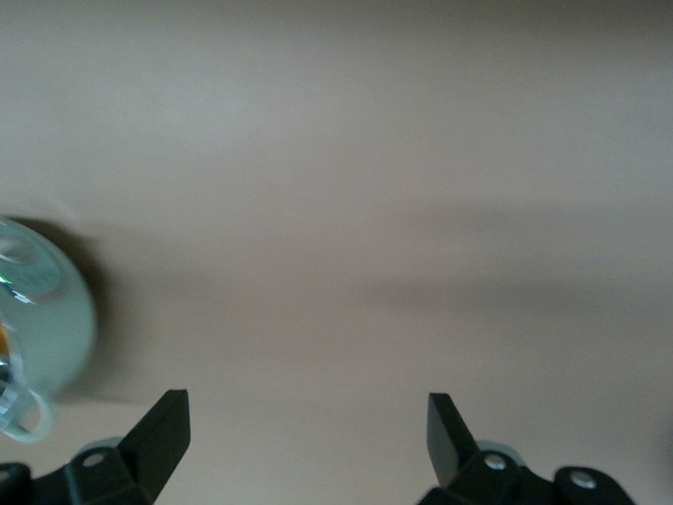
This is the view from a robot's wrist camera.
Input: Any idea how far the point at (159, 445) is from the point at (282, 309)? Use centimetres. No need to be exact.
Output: around 40 centimetres
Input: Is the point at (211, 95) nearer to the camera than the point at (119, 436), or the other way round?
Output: the point at (211, 95)
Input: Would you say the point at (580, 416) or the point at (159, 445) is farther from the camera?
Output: the point at (580, 416)
